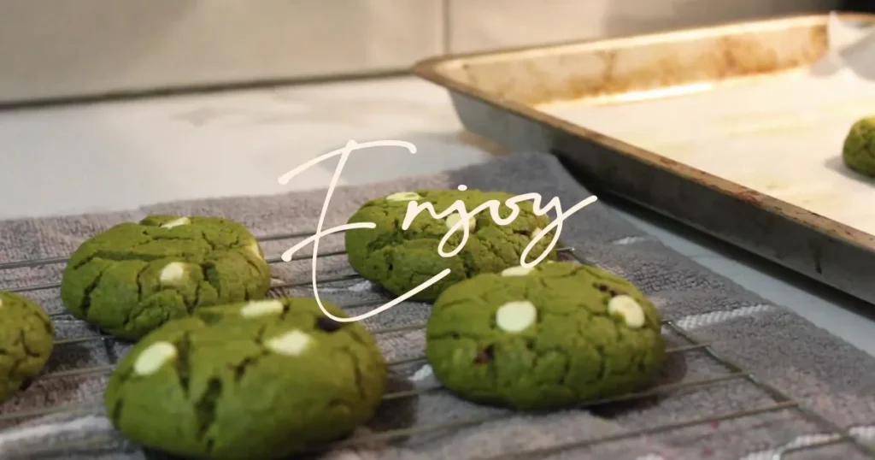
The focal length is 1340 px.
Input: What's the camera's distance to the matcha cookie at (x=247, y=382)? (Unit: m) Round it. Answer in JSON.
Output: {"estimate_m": 0.36}
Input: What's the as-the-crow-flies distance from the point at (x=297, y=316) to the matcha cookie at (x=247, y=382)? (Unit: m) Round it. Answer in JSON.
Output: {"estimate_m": 0.03}
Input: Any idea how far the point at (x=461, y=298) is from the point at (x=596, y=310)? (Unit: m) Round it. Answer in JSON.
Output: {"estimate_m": 0.04}
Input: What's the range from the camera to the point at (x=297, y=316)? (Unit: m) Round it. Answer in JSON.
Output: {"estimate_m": 0.39}
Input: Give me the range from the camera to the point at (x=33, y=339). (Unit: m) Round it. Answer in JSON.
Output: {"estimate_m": 0.40}
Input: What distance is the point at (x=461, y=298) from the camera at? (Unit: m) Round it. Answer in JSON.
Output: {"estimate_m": 0.41}
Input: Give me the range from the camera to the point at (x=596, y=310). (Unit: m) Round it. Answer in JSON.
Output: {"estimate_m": 0.39}
